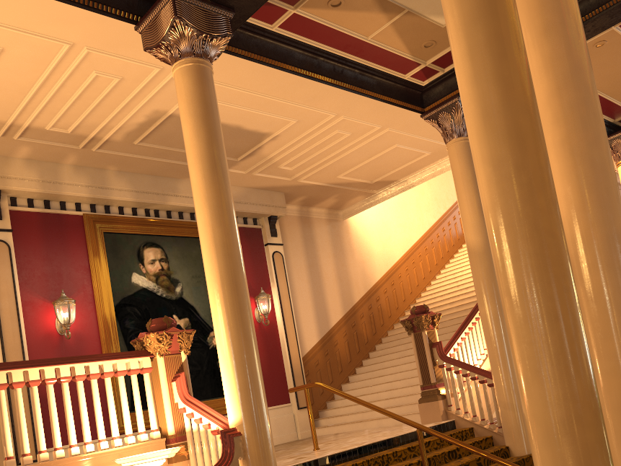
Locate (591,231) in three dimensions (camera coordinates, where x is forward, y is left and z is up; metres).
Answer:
(3.41, -1.56, 0.02)

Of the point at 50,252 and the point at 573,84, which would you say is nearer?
the point at 573,84

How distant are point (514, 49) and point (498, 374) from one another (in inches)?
234

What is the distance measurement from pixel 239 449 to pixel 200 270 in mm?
6397

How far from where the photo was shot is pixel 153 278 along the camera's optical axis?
10.7m

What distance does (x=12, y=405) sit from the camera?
8.56 metres

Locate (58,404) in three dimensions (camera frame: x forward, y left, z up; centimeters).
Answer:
(903, 355, -245)

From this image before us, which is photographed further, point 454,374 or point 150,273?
point 150,273

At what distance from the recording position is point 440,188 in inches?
693

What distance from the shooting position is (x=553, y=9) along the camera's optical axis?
3.73m

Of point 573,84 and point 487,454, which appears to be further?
point 487,454

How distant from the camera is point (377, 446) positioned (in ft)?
24.8

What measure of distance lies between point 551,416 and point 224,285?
3.44 metres

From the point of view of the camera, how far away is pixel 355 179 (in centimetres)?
1263

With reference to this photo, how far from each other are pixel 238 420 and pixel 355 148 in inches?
265

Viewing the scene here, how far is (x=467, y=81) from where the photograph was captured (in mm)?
3121

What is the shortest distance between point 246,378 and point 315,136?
230 inches

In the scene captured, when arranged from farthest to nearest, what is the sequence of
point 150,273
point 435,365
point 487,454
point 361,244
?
point 361,244 > point 150,273 > point 435,365 > point 487,454

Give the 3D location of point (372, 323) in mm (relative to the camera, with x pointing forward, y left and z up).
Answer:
(14117, -1431, -2047)

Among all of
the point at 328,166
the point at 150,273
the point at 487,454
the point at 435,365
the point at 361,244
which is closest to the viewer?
the point at 487,454

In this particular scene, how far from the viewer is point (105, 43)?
7315 millimetres

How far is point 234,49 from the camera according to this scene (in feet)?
23.2

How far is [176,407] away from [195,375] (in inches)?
174
